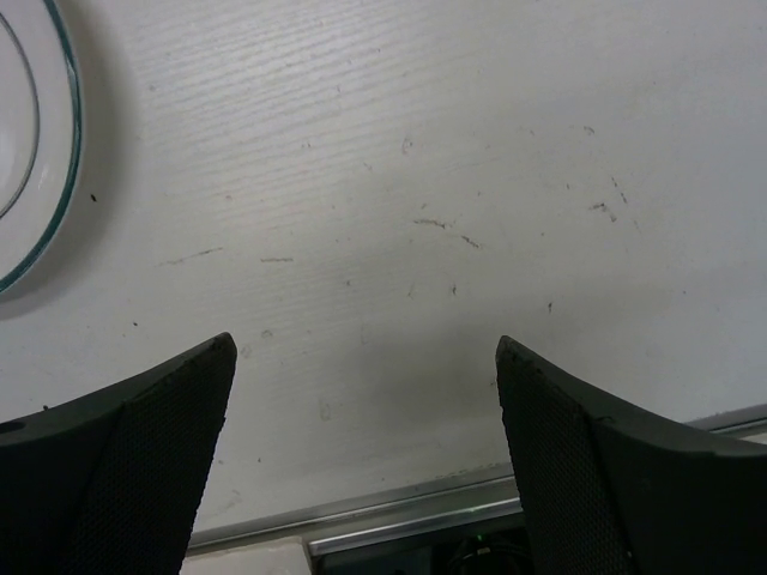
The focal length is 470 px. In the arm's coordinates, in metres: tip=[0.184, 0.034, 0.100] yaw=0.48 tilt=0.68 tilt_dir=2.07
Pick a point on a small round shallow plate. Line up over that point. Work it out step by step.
Small round shallow plate: at (41, 134)
Where the gripper would land: (374, 290)
Error right in the image ≈ -0.152 m
Error up in the image ≈ 0.074 m
Image right, in the arm's axes = (cos(yaw), sin(yaw)) = (cos(0.48), sin(0.48)) = (0.887, 0.462)
Image up, in the arm's axes = (-sin(yaw), cos(yaw)) = (-0.462, 0.887)
Move = error right * image right + error up * image up = -0.152 * (0.887, 0.462) + 0.074 * (-0.462, 0.887) = (-0.169, -0.005) m
New position = tip + move = (0.184, 0.034) + (-0.169, -0.005) = (0.015, 0.029) m
Distance to move = sqrt((-0.169)^2 + (-0.005)^2) = 0.169 m
Lined up to begin with (within 0.02 m)? 0.169 >= 0.02, so no
